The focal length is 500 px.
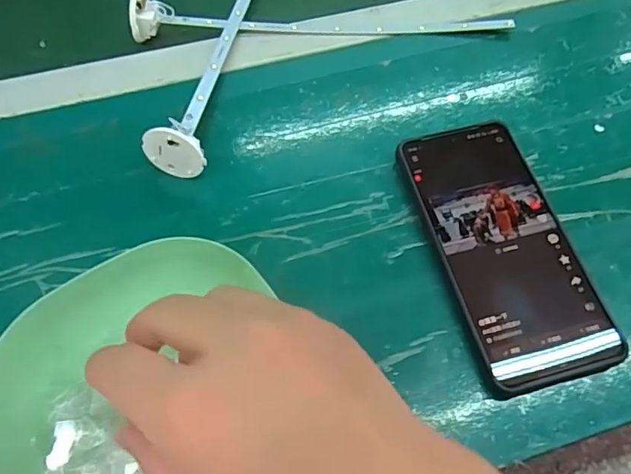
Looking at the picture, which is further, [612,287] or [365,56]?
[365,56]

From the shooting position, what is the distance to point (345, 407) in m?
0.166

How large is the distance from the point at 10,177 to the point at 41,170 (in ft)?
0.062

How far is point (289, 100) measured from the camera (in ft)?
1.189

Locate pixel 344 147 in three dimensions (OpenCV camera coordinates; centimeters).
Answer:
(2.0, -6.1, 34.0)

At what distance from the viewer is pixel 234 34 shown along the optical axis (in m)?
0.390

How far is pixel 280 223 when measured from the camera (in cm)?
31.3

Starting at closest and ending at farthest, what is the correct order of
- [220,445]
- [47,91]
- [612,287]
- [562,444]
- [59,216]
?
1. [220,445]
2. [562,444]
3. [612,287]
4. [59,216]
5. [47,91]

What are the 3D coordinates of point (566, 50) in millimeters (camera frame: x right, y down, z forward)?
(194, -143, 381)

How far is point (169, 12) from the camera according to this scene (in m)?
0.395

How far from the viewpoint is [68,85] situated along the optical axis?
376 millimetres

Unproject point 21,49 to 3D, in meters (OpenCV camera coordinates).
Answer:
(-0.236, -0.151, 0.408)

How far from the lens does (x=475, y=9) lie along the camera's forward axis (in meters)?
0.412

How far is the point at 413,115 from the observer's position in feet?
1.146

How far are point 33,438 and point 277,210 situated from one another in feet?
0.566

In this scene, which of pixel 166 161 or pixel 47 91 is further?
pixel 47 91

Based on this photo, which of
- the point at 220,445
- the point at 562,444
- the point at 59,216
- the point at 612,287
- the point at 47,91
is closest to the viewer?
the point at 220,445

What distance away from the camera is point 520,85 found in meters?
0.363

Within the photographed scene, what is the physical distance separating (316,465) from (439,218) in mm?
180

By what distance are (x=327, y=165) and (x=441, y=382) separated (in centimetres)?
15.2

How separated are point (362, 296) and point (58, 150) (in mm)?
226

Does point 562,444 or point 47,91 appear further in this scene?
point 47,91

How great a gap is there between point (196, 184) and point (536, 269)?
21.3 cm
